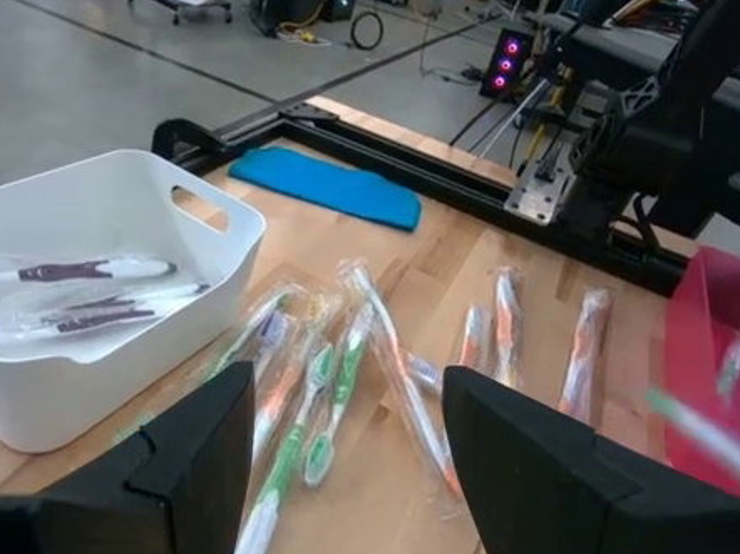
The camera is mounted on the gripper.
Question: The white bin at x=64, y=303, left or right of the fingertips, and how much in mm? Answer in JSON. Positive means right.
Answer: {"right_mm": -165}

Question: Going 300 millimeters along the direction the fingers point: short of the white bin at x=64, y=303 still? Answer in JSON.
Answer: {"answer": false}

